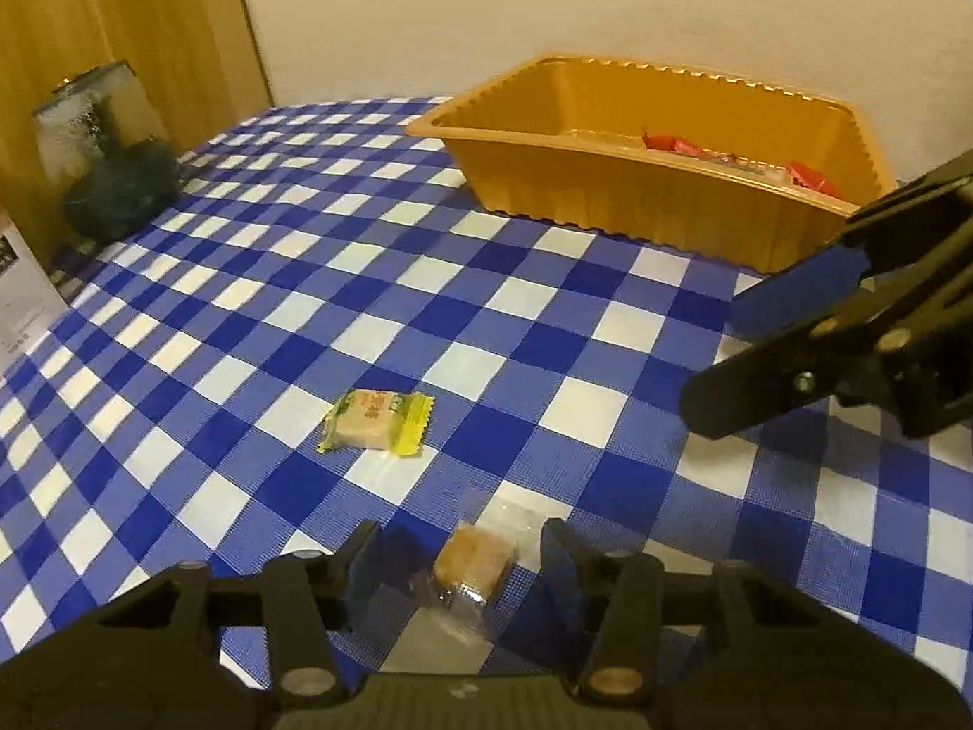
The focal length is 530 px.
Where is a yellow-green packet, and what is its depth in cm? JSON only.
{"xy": [377, 419], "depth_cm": 20.3}
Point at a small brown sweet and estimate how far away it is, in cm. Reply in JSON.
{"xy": [474, 556], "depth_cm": 16.0}
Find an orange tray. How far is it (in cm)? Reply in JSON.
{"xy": [545, 140], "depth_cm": 23.3}
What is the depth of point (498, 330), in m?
0.242
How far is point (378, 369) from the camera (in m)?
0.237
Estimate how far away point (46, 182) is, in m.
0.376
